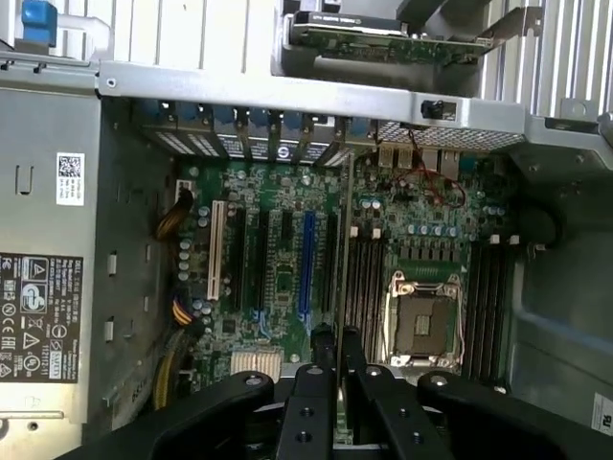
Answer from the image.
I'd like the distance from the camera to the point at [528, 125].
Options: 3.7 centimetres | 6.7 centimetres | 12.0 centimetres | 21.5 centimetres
21.5 centimetres
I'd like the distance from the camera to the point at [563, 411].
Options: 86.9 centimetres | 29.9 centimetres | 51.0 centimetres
29.9 centimetres
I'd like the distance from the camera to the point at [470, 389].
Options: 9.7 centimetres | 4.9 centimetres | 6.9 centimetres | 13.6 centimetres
9.7 centimetres
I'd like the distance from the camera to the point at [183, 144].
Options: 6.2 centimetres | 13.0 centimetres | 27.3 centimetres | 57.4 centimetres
27.3 centimetres
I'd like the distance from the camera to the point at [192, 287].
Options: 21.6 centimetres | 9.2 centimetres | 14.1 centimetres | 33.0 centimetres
33.0 centimetres
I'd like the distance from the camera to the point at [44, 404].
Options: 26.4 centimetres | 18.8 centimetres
18.8 centimetres
